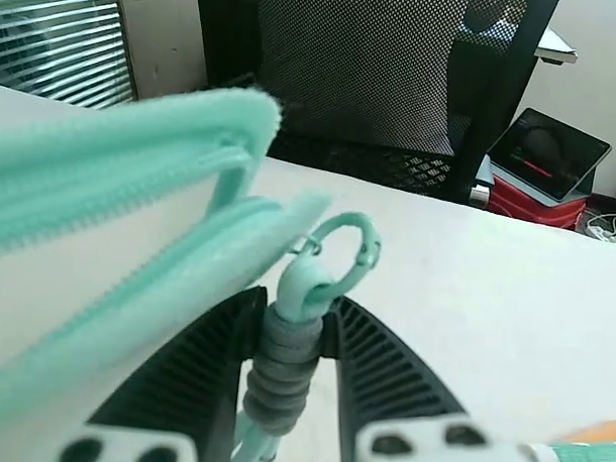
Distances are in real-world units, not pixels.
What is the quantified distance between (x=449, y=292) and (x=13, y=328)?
0.299m

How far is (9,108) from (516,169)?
142.6 centimetres

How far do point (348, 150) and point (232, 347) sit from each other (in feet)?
2.064

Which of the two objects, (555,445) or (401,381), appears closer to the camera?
(401,381)

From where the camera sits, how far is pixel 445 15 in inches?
22.40

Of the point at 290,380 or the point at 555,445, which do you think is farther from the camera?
the point at 555,445

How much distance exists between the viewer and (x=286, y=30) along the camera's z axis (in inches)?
25.75

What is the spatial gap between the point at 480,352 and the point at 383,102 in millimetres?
435

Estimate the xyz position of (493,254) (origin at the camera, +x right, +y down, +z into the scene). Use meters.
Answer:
(0.168, 0.022, 0.410)

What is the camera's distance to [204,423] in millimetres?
83

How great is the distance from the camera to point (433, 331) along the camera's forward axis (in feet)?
1.056

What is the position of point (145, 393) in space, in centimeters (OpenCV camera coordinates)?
(-3.1, 3.1, 8.7)

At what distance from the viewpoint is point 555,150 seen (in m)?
1.389

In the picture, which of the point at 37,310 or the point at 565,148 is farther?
the point at 565,148

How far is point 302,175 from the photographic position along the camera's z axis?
0.476m

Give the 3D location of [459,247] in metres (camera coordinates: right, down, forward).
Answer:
(0.138, 0.015, 0.412)

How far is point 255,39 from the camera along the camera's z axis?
0.686m

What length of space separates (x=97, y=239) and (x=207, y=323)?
10.52 inches

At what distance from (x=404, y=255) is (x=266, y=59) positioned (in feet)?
1.451

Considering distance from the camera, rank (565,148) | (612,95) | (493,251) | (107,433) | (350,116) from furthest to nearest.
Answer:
(612,95), (565,148), (350,116), (493,251), (107,433)

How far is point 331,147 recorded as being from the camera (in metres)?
0.718

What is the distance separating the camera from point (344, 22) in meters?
0.612

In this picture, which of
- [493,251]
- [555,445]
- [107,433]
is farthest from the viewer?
[493,251]
